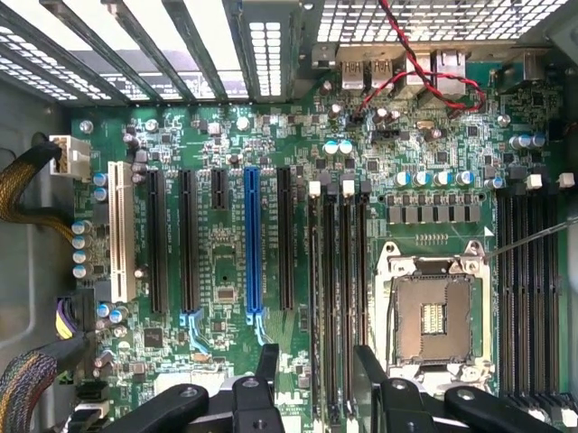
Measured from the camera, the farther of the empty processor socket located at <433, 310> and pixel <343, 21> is the empty processor socket located at <433, 310>.
